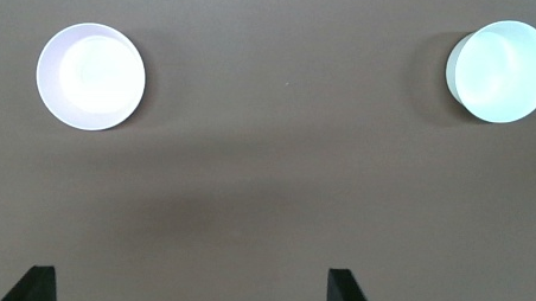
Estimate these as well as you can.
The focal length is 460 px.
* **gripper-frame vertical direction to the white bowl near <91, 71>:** up
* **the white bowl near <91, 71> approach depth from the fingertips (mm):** 395
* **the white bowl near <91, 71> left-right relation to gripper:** left
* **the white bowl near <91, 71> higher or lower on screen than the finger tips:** higher
